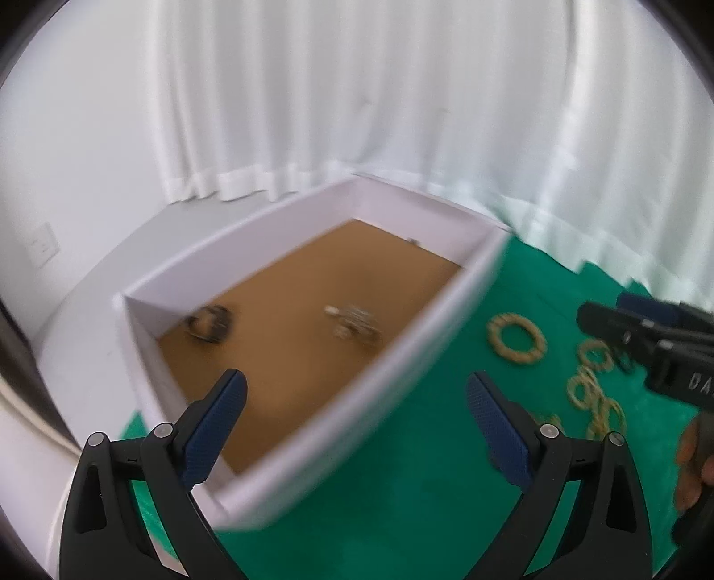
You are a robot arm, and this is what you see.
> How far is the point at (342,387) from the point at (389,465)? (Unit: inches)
Approximately 4.0 in.
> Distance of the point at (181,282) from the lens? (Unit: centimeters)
That's 33.3 cm.
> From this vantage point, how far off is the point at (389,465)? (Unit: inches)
About 9.0 in.
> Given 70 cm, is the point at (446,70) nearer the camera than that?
Yes.
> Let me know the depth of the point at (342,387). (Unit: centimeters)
The point at (342,387) sits about 29.2 cm away.
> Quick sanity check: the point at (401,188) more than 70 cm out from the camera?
No.
